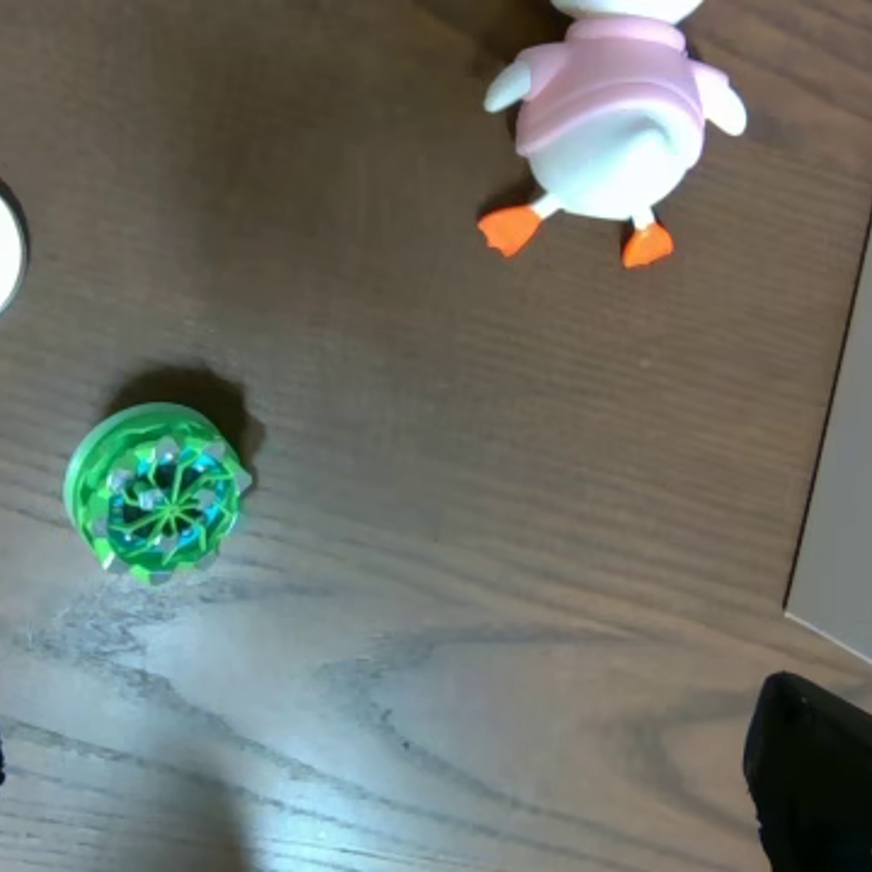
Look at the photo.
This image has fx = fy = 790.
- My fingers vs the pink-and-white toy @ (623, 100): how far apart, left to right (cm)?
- Estimate: 7.2 cm to the right.
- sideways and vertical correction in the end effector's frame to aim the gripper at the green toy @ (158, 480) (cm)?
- You'd move 5.9 cm to the left and 3.9 cm down.
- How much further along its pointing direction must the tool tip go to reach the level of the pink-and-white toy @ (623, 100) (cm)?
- Approximately 16.3 cm.
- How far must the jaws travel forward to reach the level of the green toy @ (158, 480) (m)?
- Around 0.129 m forward.
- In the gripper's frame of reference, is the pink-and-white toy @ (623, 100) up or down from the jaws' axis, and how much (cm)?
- Move 6.1 cm up.
